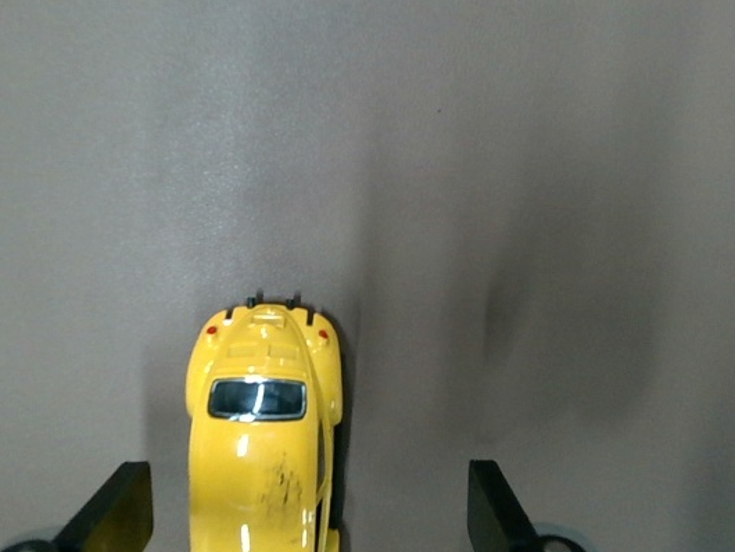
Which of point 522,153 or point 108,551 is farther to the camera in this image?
point 522,153

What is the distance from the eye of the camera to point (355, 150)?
0.160 meters

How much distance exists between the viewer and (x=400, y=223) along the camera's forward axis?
0.538ft

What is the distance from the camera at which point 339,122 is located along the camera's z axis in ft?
0.520

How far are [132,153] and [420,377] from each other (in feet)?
0.368

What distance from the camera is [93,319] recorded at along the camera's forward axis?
0.540ft

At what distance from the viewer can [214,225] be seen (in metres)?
0.162

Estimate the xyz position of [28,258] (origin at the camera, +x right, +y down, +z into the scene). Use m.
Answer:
(-0.105, -0.005, 0.161)

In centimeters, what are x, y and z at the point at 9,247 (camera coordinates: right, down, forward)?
(-11.0, -0.9, 16.0)

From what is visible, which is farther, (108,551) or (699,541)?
(699,541)

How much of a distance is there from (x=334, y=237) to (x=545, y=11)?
0.090 meters

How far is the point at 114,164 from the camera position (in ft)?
0.516

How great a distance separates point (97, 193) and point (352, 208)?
0.077 meters

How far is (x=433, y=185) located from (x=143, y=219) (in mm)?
89

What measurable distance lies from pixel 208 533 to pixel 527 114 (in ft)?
0.486

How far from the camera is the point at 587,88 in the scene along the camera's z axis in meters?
0.160

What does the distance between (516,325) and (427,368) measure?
0.101ft

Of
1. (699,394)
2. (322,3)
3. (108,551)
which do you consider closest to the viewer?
(108,551)

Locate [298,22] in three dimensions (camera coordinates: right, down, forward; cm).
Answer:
(-2.0, -7.4, 15.4)

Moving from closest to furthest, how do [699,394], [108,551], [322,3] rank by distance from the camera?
[108,551] → [322,3] → [699,394]

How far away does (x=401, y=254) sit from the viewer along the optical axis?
0.166m

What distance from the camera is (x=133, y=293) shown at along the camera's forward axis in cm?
16.4

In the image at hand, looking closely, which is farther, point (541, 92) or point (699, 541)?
point (699, 541)
